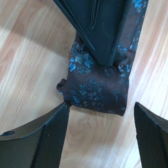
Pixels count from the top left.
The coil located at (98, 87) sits 27 millimetres from the gripper's fingertips.
